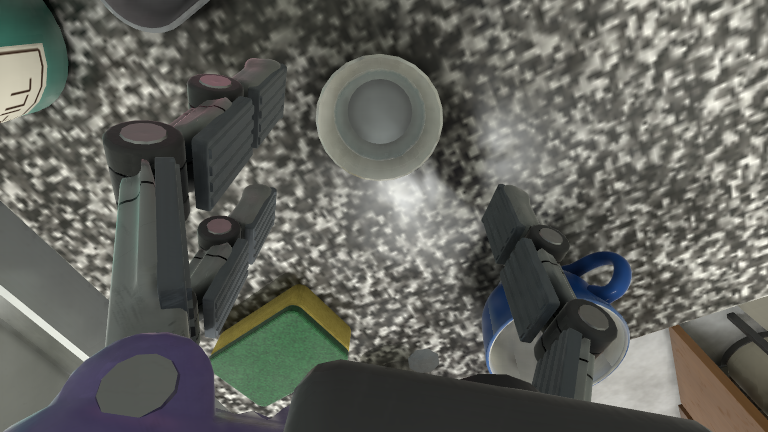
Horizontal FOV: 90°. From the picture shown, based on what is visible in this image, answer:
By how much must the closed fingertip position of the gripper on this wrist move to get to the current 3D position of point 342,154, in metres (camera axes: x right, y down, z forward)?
(-0.025, -0.027, 0.066)

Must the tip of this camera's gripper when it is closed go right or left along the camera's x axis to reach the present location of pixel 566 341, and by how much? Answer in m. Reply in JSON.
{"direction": "right", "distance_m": 0.047}

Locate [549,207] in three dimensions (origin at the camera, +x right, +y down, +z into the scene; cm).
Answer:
(11.3, -0.6, 26.3)

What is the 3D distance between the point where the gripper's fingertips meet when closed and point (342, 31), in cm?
11.3

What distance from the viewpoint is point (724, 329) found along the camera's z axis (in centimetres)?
146.8

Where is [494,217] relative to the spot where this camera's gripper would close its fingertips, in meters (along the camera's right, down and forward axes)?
(0.045, 0.008, 0.008)

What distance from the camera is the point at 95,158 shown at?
0.813 ft

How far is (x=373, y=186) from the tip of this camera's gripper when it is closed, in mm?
103

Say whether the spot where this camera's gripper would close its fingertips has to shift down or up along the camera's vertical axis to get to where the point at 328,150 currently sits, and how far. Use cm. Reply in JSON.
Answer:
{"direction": "up", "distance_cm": 2.8}

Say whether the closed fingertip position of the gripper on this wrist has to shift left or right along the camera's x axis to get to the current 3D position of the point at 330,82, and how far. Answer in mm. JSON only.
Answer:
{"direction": "left", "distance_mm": 28}

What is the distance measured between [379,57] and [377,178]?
64 millimetres

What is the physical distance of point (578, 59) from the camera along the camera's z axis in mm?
219

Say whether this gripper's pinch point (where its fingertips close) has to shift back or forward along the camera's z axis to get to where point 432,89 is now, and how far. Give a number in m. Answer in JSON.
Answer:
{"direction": "forward", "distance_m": 0.043}

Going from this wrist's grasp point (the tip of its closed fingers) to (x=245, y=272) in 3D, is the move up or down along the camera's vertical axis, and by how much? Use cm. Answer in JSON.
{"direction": "down", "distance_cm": 2.9}

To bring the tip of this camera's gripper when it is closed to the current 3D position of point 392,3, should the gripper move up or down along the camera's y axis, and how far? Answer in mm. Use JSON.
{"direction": "up", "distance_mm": 106}

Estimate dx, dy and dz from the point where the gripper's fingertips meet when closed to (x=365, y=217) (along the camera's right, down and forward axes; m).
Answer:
(-0.014, 0.009, 0.113)

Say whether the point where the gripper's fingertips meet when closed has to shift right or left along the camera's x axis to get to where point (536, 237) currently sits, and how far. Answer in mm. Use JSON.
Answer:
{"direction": "right", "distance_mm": 53}

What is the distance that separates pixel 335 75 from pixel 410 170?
6.4 centimetres

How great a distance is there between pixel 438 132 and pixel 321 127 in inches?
2.48

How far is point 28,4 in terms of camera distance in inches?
7.62
